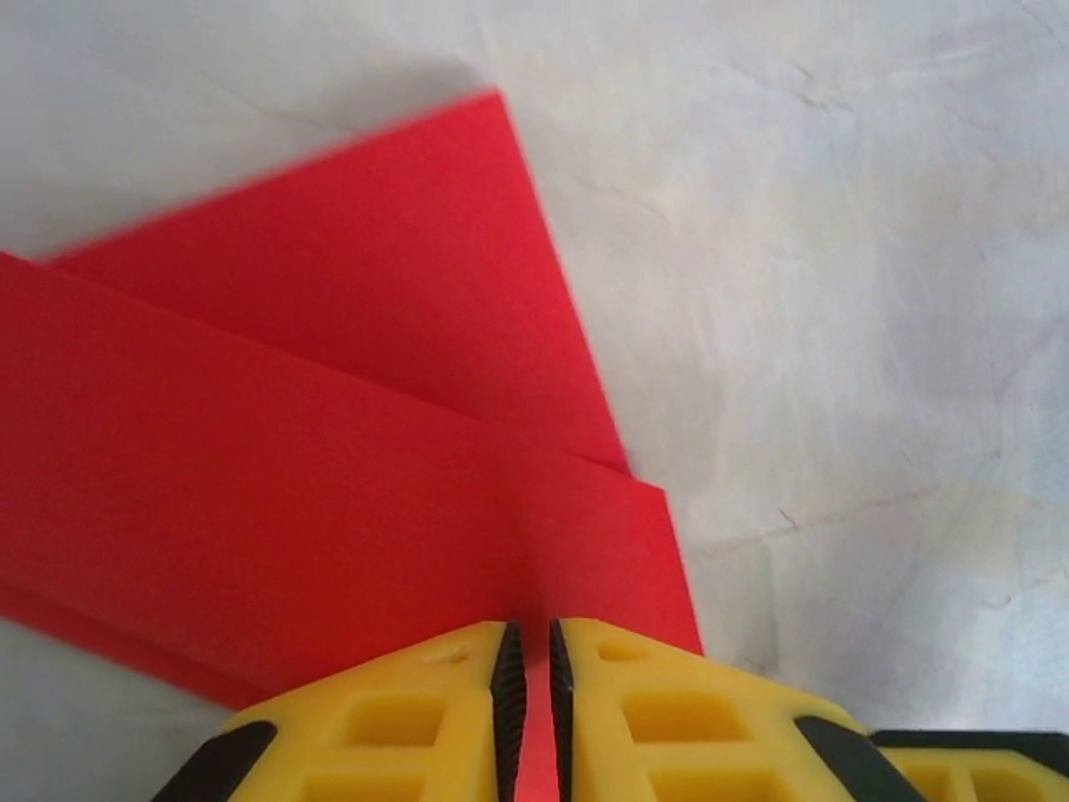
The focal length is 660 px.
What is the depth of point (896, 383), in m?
0.147
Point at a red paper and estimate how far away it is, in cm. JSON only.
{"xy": [391, 259], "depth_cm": 7.5}
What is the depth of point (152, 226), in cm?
6.3
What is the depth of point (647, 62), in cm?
9.4
